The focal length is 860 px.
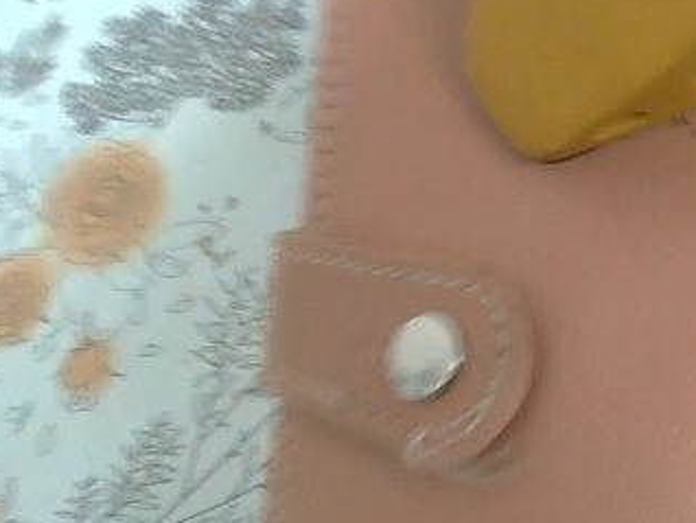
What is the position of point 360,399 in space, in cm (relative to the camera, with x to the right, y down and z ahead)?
(0.2, 1.6, 10.2)

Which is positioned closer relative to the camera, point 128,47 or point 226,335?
point 226,335

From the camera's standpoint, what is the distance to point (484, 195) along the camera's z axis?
4.01 inches

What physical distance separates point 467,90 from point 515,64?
0.043 ft

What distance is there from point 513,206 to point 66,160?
0.744 ft

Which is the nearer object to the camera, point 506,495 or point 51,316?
point 506,495

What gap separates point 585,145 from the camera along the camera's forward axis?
0.303ft

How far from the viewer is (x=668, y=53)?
7.4 centimetres

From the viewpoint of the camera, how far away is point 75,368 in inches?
10.67

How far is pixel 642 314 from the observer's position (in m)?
0.09

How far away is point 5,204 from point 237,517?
0.436 ft

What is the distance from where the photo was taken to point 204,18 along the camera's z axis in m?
0.30

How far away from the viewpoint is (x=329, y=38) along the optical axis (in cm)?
11.6

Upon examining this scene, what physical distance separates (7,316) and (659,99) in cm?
24.5

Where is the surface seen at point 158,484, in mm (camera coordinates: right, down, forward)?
(-53, 63, 251)

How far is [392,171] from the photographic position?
0.11 m

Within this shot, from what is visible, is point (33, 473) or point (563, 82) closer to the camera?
point (563, 82)
